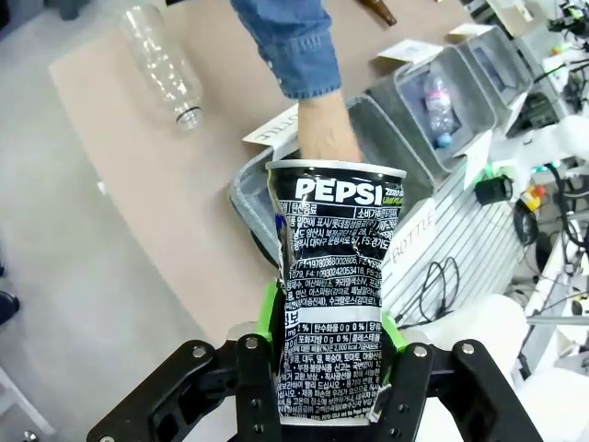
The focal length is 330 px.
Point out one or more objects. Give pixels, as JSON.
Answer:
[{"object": "clear plastic bottle", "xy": [167, 63]}]

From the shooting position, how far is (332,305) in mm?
118

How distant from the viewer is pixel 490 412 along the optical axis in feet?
0.252

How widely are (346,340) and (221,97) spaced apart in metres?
0.476

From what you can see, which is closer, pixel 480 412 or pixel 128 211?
pixel 480 412

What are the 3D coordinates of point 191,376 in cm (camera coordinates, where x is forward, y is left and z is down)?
(9.6, 3.5, 4.4)

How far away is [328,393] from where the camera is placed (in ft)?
0.377

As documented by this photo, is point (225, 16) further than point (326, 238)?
Yes

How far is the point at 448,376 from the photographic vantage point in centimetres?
10.0

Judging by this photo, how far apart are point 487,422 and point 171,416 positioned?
9.4 centimetres

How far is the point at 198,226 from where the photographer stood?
0.443m

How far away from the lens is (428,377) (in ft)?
0.300

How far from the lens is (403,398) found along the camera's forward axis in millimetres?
84

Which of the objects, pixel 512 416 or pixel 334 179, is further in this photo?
pixel 334 179

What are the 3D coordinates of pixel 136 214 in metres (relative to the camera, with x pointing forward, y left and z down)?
(0.408, 0.221, -0.032)

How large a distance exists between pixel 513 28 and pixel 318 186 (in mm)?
1526

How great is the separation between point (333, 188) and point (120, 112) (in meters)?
0.433

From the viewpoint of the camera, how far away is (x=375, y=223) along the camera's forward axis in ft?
0.391
